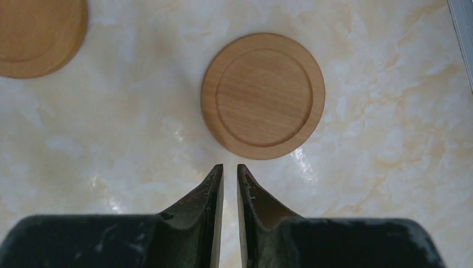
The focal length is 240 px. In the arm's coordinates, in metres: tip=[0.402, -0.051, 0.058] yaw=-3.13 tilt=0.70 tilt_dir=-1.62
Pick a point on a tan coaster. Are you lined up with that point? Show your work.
Tan coaster: at (263, 93)
Where the gripper would land if lowered vertically: (228, 154)
Gap right in the picture: about 0.025 m
Gap up in the picture: about 0.046 m
Picture right, in the arm's axes = (cos(yaw), sin(yaw)) = (cos(-3.13), sin(-3.13)) = (-1.000, -0.012)
Picture up, in the arm's axes = (-sin(yaw), cos(yaw)) = (0.012, -1.000)
Move = gap right * picture right + gap up * picture up = 0.025 * (-1.000, -0.012) + 0.046 * (0.012, -1.000) = (-0.024, -0.046) m
Target = tip + move = (0.402, -0.051) + (-0.024, -0.046) = (0.378, -0.097) m
Length of the move = sqrt((-0.024)^2 + (-0.046)^2) = 0.052 m
Lined up (within 0.02 m)? 0.052 >= 0.02, so no
